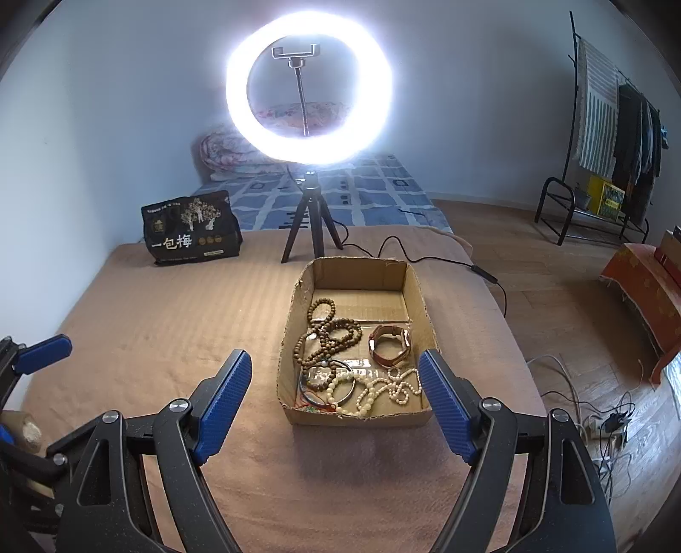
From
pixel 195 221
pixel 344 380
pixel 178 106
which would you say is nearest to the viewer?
pixel 344 380

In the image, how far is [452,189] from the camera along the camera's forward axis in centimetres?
162.4

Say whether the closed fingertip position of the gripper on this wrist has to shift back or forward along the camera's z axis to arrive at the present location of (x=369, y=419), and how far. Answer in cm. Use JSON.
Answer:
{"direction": "forward", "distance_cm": 9.3}

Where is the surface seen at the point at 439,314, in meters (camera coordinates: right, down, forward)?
(0.174, 0.053, 0.409)

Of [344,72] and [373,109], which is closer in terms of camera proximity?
[373,109]

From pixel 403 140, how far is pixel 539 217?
1.137 metres

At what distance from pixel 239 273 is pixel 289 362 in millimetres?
281

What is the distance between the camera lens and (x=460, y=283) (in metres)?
0.472

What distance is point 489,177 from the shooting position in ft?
5.008

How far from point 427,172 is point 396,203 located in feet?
3.236

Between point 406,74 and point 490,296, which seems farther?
point 406,74

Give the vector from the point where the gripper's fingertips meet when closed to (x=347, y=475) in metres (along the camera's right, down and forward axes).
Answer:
(0.012, 0.171, 0.096)

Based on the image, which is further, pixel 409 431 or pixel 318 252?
pixel 318 252

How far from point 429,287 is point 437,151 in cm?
142.2

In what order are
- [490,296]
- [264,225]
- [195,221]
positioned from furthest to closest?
[264,225] → [195,221] → [490,296]

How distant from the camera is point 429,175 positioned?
5.191ft

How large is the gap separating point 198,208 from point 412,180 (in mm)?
870

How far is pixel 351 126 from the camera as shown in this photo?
0.339 m

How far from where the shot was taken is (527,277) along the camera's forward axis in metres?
0.983

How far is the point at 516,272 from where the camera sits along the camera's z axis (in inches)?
40.19

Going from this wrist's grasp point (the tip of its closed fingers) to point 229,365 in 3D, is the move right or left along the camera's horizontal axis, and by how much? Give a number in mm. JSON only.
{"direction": "left", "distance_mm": 44}

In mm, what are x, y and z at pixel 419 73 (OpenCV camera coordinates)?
(516, -1271, 1154)

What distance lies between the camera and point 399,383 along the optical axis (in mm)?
305

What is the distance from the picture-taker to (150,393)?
29.1 cm

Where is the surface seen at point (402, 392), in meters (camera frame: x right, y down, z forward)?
(0.083, 0.135, 0.294)

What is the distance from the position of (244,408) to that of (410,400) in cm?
20.6

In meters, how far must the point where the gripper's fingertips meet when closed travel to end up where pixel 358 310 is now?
0.282
